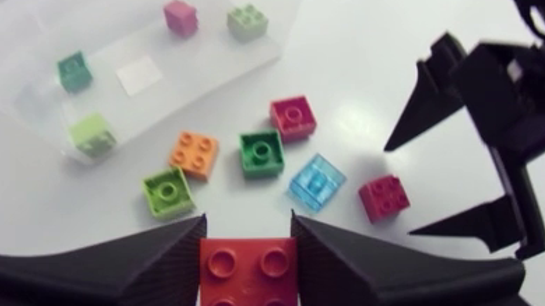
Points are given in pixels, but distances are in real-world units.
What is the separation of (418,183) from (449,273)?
245 mm

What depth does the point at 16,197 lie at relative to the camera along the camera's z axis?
225mm

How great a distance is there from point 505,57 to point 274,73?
22.0 centimetres

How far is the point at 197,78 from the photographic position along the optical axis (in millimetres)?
253

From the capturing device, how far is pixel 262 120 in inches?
11.09

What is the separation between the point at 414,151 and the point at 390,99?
0.06 meters

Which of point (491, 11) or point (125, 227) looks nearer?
point (125, 227)

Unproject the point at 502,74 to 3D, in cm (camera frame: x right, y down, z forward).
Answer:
(10.7, -3.4, 11.5)

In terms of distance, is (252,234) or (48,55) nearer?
(48,55)

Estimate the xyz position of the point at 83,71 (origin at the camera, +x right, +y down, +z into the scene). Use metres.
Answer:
(-0.109, -0.046, 0.155)

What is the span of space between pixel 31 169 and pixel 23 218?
49 millimetres

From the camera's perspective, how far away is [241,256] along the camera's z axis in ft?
0.32

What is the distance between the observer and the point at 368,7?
366 millimetres

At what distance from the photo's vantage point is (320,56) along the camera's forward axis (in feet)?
1.05

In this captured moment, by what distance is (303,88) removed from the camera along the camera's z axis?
0.30m

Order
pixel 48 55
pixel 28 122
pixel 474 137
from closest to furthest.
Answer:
pixel 48 55 < pixel 28 122 < pixel 474 137

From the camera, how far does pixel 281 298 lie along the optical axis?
9.4 centimetres

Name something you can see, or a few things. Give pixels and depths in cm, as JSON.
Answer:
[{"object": "red duplo brick", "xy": [249, 288], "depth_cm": 9.4}, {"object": "container", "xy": [23, 108], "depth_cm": 14.0}]
